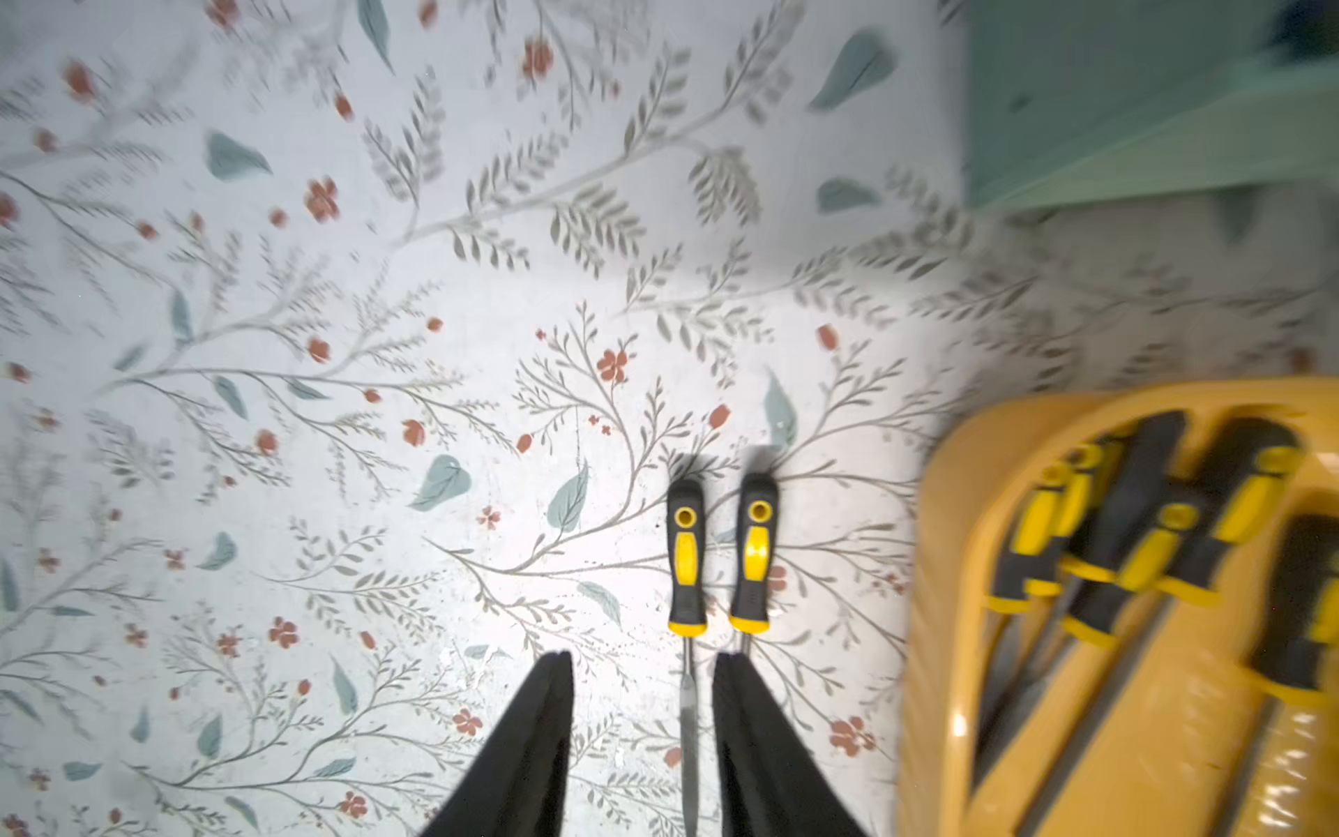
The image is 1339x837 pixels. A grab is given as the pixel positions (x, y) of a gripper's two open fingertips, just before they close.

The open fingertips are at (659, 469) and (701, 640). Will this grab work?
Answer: Yes

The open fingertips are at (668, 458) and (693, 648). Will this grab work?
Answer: Yes

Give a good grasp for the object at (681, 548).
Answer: [[683, 462], [686, 642]]

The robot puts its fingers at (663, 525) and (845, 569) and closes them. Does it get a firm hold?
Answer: No

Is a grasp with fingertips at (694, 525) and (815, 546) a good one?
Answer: No

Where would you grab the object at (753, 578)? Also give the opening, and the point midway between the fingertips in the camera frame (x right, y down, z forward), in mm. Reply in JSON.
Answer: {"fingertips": [[742, 435], [764, 651]], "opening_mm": 90, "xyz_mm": [44, 54, 198]}

